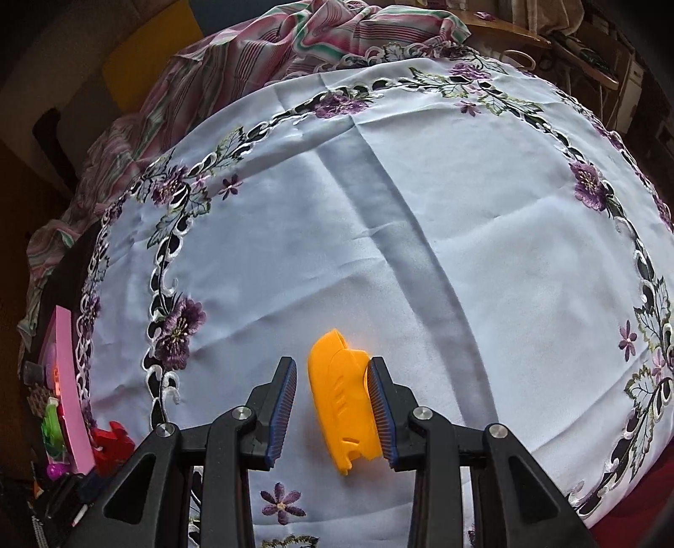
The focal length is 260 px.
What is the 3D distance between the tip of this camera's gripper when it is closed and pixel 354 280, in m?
0.054

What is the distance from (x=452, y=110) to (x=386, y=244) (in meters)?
0.182

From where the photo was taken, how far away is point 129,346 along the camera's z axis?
7.30 inches

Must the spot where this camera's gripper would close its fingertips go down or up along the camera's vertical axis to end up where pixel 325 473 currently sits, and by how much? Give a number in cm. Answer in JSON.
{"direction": "down", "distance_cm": 6.0}

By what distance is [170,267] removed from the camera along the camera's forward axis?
0.206 meters

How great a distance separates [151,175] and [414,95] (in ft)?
1.220

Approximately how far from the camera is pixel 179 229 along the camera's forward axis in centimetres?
22.2

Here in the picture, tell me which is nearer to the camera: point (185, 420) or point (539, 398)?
point (539, 398)

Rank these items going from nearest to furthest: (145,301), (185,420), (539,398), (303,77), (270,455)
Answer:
(270,455) < (539,398) < (185,420) < (145,301) < (303,77)

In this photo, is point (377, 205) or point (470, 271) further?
point (377, 205)

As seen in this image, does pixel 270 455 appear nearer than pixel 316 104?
Yes

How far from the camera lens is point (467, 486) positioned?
97 mm

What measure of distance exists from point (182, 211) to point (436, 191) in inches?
9.53

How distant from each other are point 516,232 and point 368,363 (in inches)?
5.22

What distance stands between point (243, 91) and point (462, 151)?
1.212ft

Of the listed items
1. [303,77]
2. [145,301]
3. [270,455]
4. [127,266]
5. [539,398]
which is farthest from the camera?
[303,77]

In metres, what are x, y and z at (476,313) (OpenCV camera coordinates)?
(0.081, 0.010, 0.128)

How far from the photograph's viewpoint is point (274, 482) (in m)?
0.120

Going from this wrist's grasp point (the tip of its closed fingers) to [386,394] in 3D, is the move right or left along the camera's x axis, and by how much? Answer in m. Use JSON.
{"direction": "right", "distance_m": 0.019}

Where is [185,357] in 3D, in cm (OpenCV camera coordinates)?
(-10.8, 4.6, 16.7)

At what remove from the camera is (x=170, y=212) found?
0.778 feet

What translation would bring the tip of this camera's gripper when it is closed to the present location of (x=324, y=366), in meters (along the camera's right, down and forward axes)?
(-0.004, -0.003, -0.013)

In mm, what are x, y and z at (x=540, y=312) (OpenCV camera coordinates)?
(125, 10, 117)

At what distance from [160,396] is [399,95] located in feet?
1.218

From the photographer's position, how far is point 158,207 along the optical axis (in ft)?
0.819

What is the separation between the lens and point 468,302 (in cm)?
13.2

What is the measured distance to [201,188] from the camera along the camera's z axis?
0.771 ft
